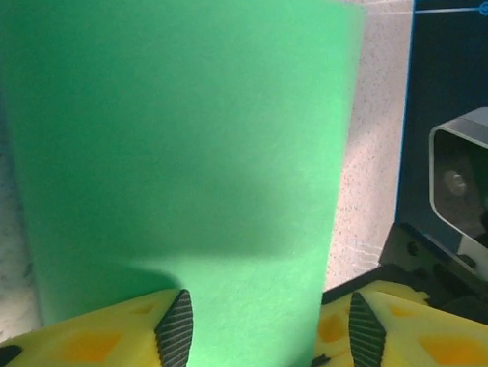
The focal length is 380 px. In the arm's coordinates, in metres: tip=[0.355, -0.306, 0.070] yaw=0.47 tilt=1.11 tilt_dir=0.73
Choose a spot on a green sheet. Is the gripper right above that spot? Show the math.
Green sheet: at (170, 132)
Where the gripper would land: (211, 289)
Error right in the picture ≈ -0.006 m
Error up in the picture ≈ 0.043 m
Picture right, in the arm's axes = (cos(yaw), sin(yaw)) = (cos(0.47), sin(0.47)) = (0.892, 0.453)
Picture up, in the arm's axes = (-sin(yaw), cos(yaw)) = (-0.453, 0.892)
Move = error right × picture right + error up × picture up = -0.006 × (0.892, 0.453) + 0.043 × (-0.453, 0.892) = (-0.025, 0.036) m
Goal = tip + move = (0.355, -0.306) + (-0.025, 0.036) = (0.330, -0.270) m
Length of the move = √((-0.025)² + 0.036²) = 0.044 m
Lined up (within 0.02 m)? 0.044 ≥ 0.02, so no
